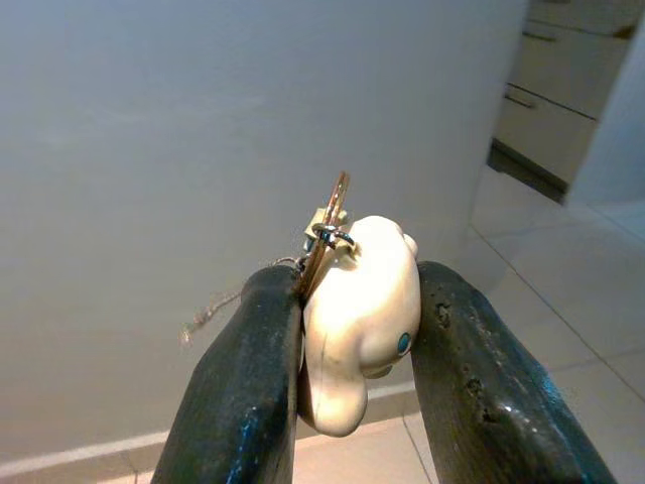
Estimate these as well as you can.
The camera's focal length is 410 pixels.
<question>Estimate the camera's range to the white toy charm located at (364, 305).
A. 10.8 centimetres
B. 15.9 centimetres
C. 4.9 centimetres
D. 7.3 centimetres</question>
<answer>D.</answer>
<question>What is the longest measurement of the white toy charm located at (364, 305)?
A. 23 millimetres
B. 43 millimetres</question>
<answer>B.</answer>
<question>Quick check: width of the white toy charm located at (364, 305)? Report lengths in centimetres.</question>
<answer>2.1 centimetres</answer>
